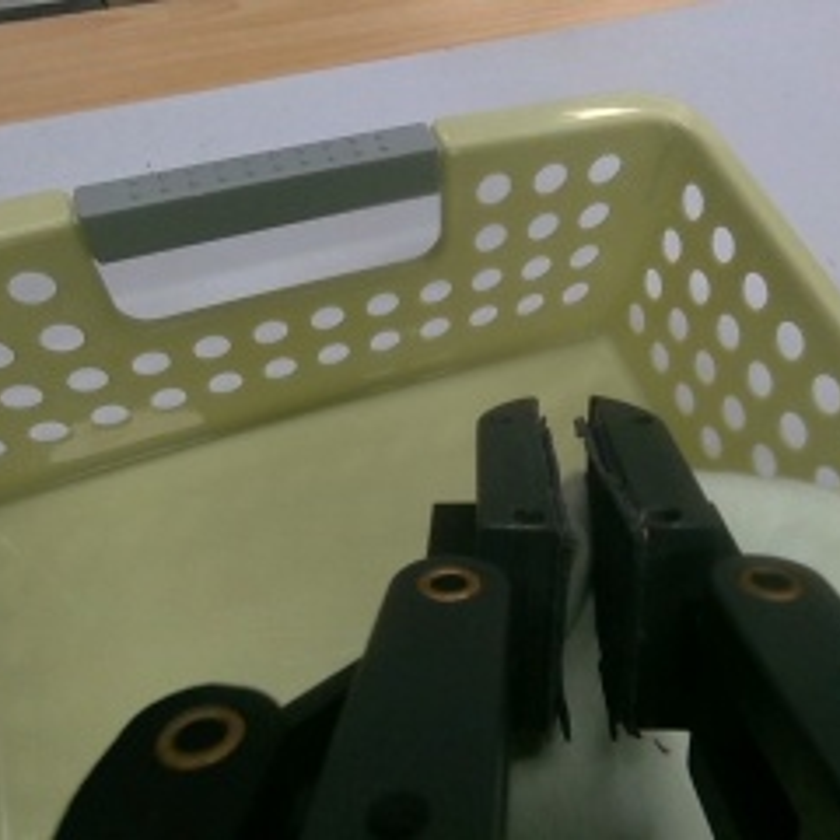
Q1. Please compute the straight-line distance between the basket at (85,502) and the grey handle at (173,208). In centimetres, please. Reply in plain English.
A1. Taking depth into account, the basket at (85,502) and the grey handle at (173,208) are 9.3 centimetres apart.

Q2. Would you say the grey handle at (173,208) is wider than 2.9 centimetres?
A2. nope

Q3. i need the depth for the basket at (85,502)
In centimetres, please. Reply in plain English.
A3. From the lens, the basket at (85,502) is about 20.5 centimetres away.

